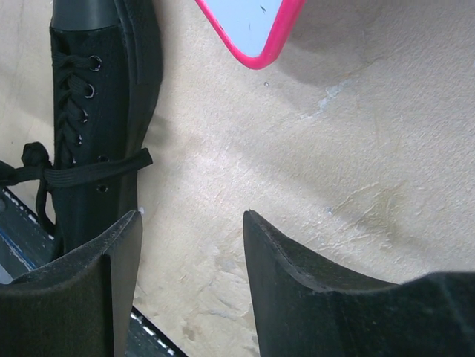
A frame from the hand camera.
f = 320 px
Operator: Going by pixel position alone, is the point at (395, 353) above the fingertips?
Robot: No.
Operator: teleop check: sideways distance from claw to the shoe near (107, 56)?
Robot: Roughly 51 mm to the left.
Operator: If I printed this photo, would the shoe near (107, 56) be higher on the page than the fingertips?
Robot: Yes.
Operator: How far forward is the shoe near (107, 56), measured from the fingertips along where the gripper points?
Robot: Roughly 97 mm ahead of the tips.
